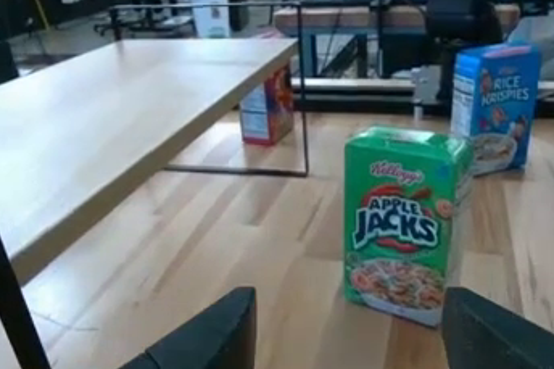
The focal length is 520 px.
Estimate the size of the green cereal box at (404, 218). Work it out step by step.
Actual size ≈ 12.3 cm
Opposite edges: (400, 315), (409, 131)
Size in the image = √((409 − 400)² + (315 − 131)²) = 184 px
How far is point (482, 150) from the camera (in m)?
0.539
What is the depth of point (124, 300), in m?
0.398
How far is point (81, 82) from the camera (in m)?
0.398
